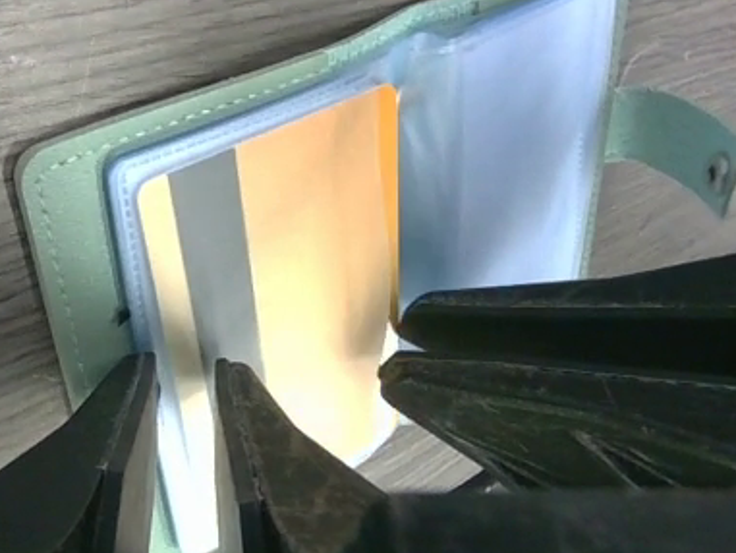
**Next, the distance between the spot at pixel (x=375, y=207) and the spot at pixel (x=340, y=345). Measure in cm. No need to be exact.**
~3cm

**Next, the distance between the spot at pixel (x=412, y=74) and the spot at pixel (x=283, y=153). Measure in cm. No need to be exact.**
~3cm

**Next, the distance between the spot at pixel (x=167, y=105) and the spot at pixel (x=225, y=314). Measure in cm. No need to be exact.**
~4cm

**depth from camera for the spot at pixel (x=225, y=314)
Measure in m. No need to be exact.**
~0.15m

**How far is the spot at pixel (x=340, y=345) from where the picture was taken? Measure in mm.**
~181mm

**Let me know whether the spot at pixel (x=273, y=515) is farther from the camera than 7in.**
no

